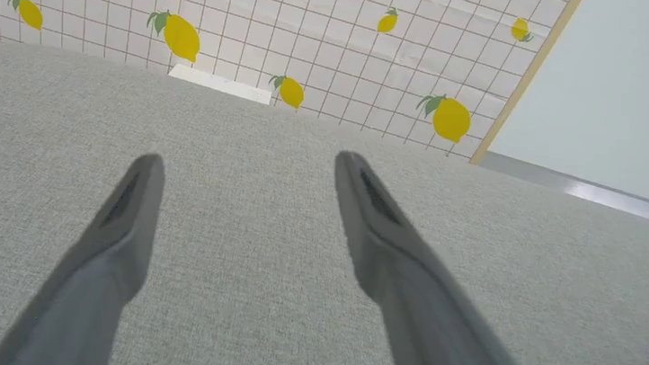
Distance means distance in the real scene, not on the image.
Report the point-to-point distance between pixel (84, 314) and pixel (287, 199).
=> approximately 23.5 centimeters
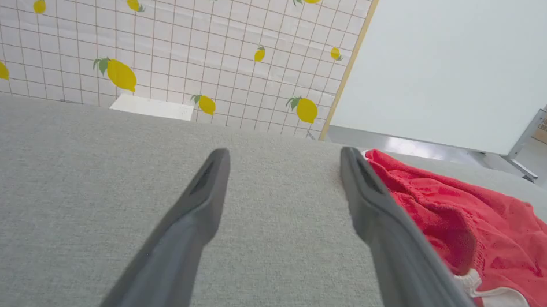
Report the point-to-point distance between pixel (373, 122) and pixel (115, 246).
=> approximately 120.0 centimeters
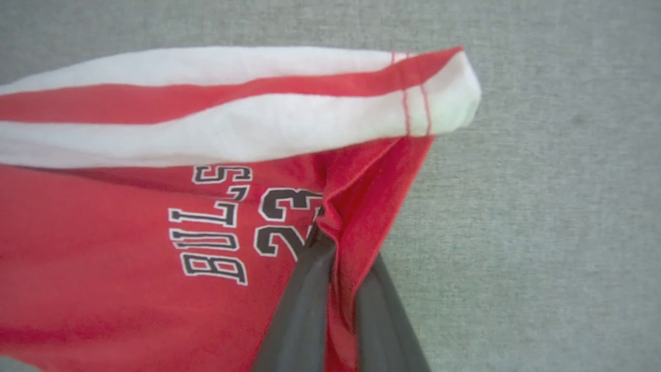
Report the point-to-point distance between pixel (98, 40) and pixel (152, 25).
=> approximately 3.1 centimeters
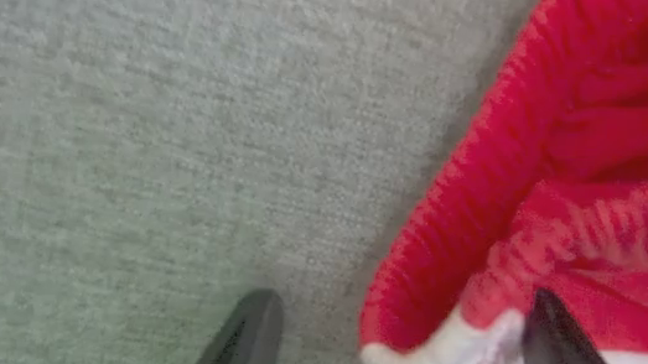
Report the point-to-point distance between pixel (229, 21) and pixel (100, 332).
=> approximately 5.2 centimeters
